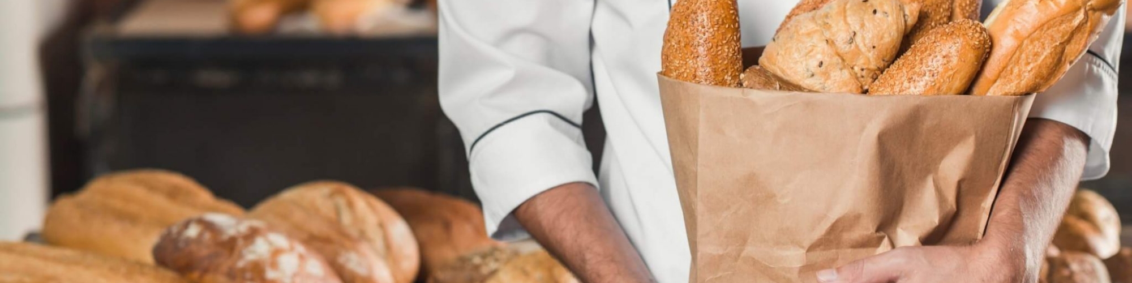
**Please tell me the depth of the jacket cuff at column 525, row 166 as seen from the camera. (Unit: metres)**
It's about 1.46 meters away.

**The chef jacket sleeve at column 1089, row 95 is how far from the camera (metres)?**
It's roughly 1.40 meters from the lens.

